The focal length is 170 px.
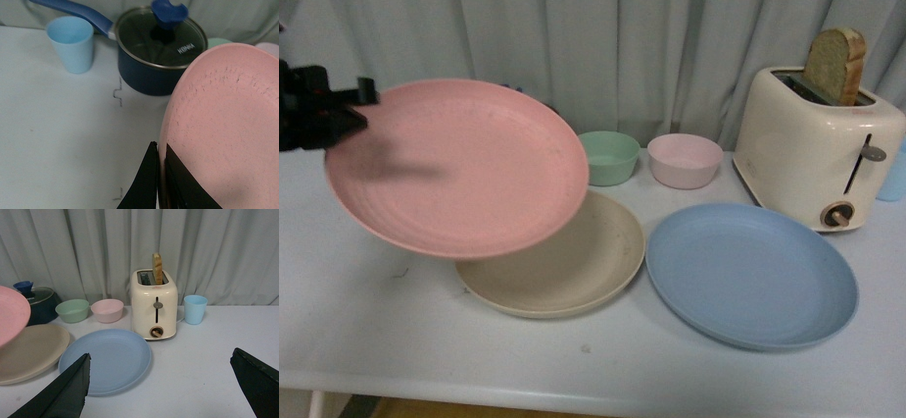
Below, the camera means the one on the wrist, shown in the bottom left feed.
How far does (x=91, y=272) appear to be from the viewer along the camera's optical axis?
637 millimetres

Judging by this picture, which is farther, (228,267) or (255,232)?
(228,267)

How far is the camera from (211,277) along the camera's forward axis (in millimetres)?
628

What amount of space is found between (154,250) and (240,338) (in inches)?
15.40

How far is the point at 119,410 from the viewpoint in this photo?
1.112ft

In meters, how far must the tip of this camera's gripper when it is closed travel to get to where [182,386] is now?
0.327

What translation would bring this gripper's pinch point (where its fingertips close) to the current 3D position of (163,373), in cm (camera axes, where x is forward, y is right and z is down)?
(31.6, 5.0, 11.7)

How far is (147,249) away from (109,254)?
12.8cm

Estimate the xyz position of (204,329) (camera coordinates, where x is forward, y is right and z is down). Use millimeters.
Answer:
(573, 213, 44)

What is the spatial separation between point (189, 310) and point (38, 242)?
559 millimetres

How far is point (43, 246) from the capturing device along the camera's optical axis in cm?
57.2

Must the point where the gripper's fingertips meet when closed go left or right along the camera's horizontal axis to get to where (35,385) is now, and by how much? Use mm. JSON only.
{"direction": "left", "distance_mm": 246}

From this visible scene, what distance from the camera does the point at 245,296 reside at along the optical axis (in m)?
0.676

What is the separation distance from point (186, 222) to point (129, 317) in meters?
0.367

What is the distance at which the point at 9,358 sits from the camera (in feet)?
1.516

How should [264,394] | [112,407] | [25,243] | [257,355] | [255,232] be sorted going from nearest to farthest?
[264,394], [112,407], [257,355], [255,232], [25,243]

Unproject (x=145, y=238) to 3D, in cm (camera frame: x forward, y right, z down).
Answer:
(55.9, 1.7, -24.9)

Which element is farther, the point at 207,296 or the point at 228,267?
the point at 207,296

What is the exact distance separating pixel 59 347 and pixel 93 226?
1.245 feet

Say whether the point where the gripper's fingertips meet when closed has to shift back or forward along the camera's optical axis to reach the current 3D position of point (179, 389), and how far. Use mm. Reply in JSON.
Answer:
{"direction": "forward", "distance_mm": 280}

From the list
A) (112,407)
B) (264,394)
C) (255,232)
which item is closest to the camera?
(264,394)

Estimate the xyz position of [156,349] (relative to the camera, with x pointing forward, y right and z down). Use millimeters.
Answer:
(489, 48, 96)

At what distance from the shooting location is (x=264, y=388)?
76 mm

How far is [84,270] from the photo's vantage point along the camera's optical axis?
633 mm

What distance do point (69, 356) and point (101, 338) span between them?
108 mm

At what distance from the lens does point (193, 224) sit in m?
0.543

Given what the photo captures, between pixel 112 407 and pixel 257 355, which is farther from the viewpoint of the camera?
pixel 257 355
